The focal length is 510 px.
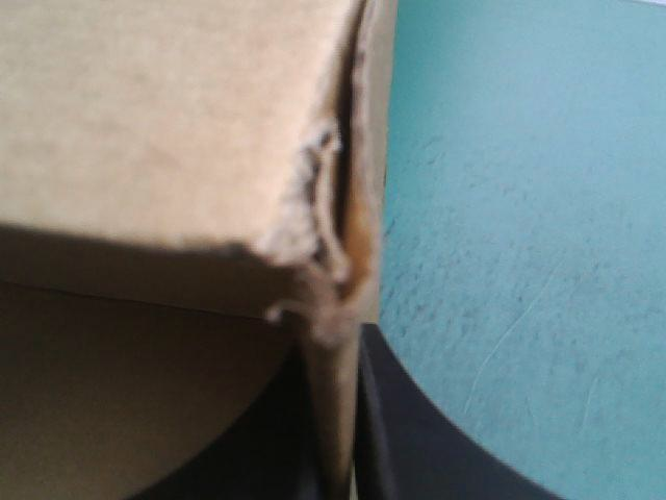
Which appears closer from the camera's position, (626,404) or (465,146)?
(626,404)

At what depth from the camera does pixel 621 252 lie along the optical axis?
0.940 feet

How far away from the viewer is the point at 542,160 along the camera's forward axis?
1.085ft

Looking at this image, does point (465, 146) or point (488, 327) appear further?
point (465, 146)

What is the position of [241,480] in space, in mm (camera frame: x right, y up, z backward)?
(-11, -31, -62)

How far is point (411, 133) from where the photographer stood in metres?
0.352

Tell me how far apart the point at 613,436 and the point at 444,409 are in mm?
73

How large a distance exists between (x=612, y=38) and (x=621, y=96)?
7.3cm

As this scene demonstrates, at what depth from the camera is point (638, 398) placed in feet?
0.781

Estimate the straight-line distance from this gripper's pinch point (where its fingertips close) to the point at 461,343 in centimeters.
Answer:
15.2

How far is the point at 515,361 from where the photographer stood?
25.1 centimetres

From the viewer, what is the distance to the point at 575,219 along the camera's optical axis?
302mm

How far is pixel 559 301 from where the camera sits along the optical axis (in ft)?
0.885

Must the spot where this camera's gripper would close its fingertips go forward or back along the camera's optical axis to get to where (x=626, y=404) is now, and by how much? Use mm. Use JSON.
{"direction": "forward", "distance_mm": 114}

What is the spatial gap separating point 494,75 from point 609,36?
0.349 feet

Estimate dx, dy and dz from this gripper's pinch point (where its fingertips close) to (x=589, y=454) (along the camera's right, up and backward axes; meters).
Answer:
(0.110, -0.067, -0.102)

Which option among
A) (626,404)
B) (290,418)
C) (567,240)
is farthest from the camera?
(567,240)

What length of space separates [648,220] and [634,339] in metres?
0.081

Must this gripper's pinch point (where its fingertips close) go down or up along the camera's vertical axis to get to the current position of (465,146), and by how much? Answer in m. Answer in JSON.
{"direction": "up", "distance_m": 0.085}

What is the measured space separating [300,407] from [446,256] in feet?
0.716

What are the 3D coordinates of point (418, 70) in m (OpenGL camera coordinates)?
(0.067, 0.119, -0.395)

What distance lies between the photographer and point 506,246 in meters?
0.292

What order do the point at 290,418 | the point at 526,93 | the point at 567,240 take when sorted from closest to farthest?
the point at 290,418, the point at 567,240, the point at 526,93

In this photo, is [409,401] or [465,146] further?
[465,146]

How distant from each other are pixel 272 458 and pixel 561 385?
21.4 cm

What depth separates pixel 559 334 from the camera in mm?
259

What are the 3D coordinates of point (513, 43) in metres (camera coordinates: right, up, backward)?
(0.144, 0.144, -0.410)
